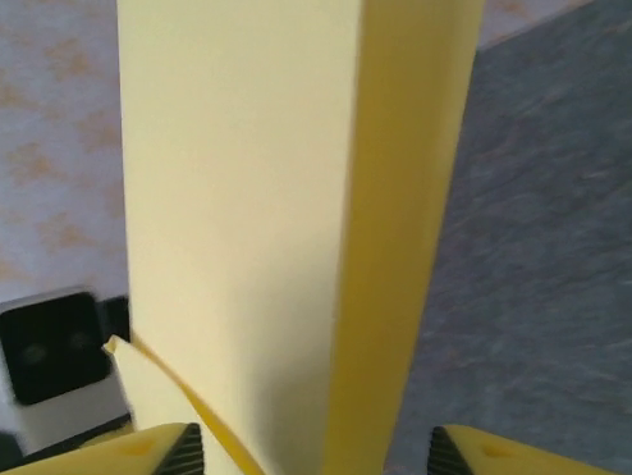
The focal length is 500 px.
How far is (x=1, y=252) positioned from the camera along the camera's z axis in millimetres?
640

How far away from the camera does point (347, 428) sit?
0.282 ft

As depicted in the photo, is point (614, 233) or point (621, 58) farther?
point (621, 58)

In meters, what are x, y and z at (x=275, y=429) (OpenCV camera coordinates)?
(-0.008, 0.038, 0.098)

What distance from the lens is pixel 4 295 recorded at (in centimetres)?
64.4

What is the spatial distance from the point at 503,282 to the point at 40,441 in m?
0.47

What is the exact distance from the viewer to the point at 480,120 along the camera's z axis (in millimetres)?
694

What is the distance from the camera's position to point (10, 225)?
0.64 meters

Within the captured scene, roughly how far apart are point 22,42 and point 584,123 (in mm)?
671

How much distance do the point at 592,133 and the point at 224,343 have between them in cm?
50.6

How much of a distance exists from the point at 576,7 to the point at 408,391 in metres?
0.50

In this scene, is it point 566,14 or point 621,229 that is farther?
point 566,14

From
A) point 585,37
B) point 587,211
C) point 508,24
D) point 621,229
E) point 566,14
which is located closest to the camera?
point 621,229

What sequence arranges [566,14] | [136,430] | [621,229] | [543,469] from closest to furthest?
[543,469], [136,430], [621,229], [566,14]

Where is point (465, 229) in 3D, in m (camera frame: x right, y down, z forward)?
(0.190, -0.009, 0.639)

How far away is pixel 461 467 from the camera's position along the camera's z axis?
74 millimetres

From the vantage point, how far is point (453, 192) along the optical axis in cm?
69.5

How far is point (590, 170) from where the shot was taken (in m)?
0.49

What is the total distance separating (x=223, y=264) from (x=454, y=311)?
1.751ft

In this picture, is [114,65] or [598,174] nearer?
[598,174]

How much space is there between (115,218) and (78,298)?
49.8cm

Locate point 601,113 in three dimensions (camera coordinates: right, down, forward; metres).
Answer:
(0.285, -0.123, 0.500)

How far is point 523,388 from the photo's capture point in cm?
46.5
